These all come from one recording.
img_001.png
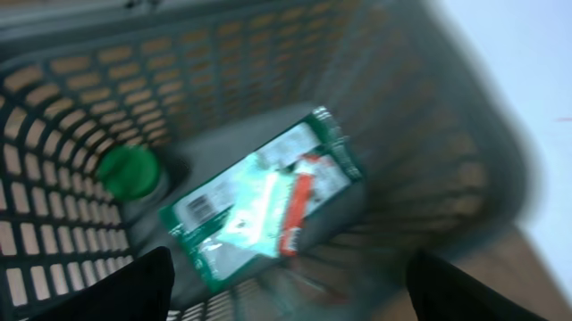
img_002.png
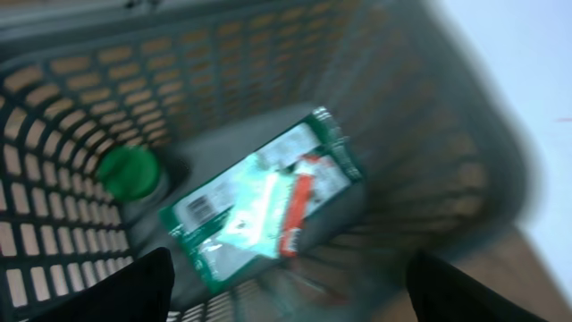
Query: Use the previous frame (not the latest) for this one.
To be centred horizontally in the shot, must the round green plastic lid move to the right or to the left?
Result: Right
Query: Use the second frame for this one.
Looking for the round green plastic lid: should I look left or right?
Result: Left
